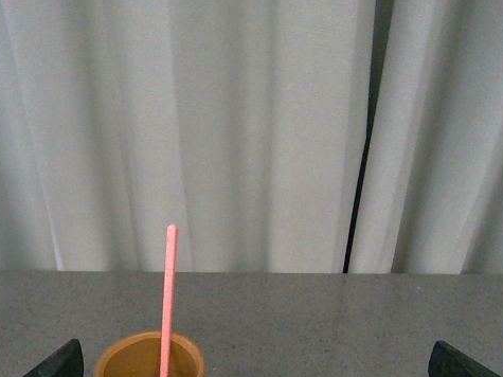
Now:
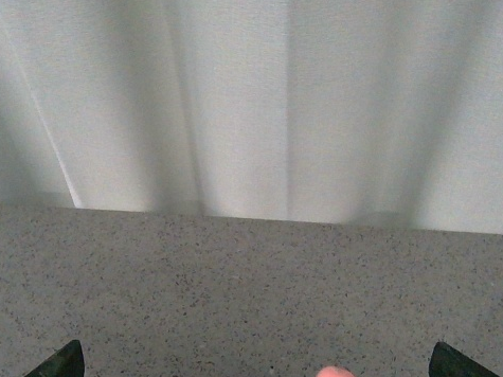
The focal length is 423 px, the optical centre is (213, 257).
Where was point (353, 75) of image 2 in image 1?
[217, 189]
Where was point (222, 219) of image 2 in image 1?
[153, 274]
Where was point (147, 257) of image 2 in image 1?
[108, 292]
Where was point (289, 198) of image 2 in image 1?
[192, 257]
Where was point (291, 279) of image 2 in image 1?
[194, 297]
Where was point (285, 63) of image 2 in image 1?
[182, 182]
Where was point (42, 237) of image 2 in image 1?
[38, 285]
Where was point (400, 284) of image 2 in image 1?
[253, 296]
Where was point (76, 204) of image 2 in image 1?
[59, 268]
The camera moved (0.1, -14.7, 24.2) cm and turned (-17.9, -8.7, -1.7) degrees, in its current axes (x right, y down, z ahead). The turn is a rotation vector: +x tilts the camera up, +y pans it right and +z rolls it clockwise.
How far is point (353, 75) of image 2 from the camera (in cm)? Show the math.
Same point in image 1: (217, 189)
Lens distortion: small
With the camera's turn undone = (217, 189) rotated by (17.9, 8.7, 1.7) degrees = (291, 40)
Disparity in x = 291 - 353 = -62 px
Pixels from centre = 291 - 213 = 78 px
Depth = (focal length · move right - pixels from centre · move ahead) / disparity = (423 · 0.1 - 78 · 24.2) / (-62) = (42.3 - 1887.6) / (-62) = -1845.3 / (-62) = 29.8 cm
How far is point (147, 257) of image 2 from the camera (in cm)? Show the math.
Same point in image 1: (108, 292)
Lens distortion: small
With the camera's turn undone = (108, 292) rotated by (17.9, 8.7, 1.7) degrees = (174, 156)
Disparity in y = 156 - 257 = -101 px
Pixels from centre = 156 - 257 = -101 px
Depth = (focal length · move down - pixels from centre · move ahead) / disparity = (423 · (-14.7) - (-101) · 24.2) / (-101) = (-6218.1 - (-2444.2)) / (-101) = -3773.9 / (-101) = 37.4 cm
